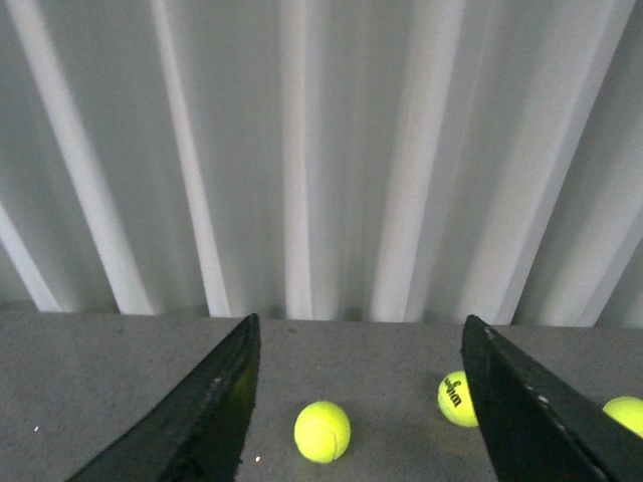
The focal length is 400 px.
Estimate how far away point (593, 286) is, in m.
0.626
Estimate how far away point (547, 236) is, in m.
0.615
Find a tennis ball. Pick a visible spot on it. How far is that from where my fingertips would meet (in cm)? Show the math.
Where the fingertips would meet: at (356, 331), depth ≈ 10.2 cm
Tennis ball: at (323, 426), depth ≈ 45.5 cm
Ahead = object depth − fingertip depth = 45.5 − 10.2 = 35.3 cm
Right of the fingertips ≈ -0.6 cm
Down from the fingertips ≈ 18.3 cm
Distance = √(ahead² + right² + down²) = √(35.3² + (-0.6)² + 18.3²) = 39.8 cm
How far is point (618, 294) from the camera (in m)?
0.670
